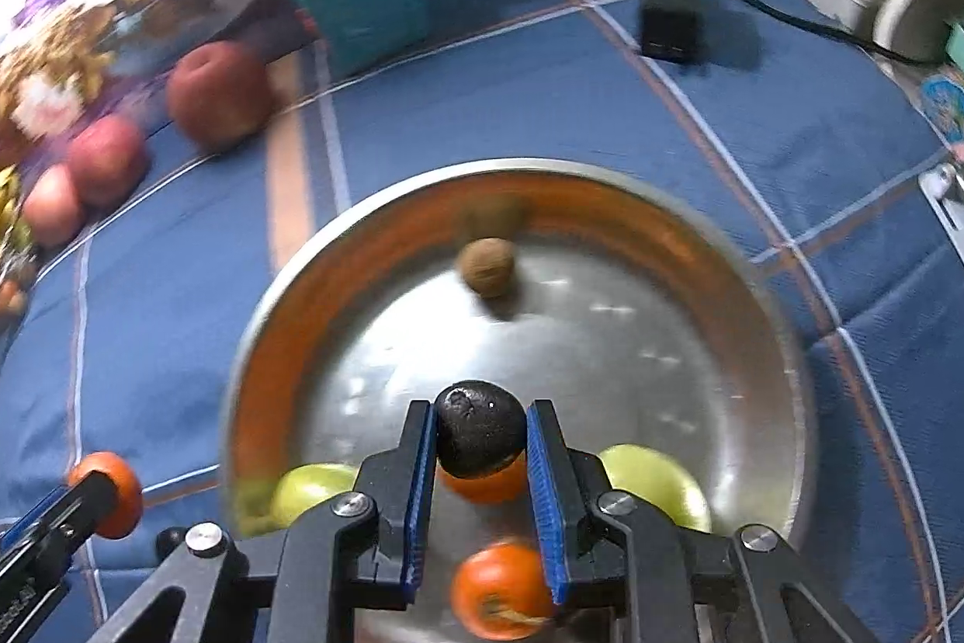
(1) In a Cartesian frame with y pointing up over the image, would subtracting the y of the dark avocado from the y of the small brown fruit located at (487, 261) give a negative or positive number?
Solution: positive
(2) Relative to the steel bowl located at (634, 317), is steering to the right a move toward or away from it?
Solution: toward
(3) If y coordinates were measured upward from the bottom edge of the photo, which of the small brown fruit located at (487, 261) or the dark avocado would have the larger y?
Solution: the small brown fruit
